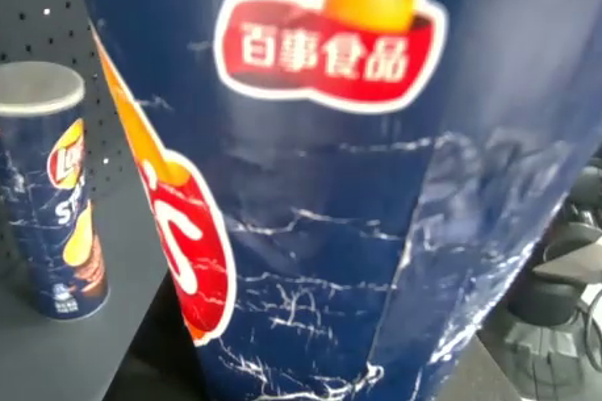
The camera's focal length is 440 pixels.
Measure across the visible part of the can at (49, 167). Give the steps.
Real size ≈ 20.8 cm
Opposite edges: (14, 63), (98, 308)
Size in pixels = sqrt((98 - 14)^2 + (308 - 63)^2) = 259 px
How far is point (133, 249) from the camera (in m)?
0.463
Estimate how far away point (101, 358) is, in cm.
35.7
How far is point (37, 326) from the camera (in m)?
0.369
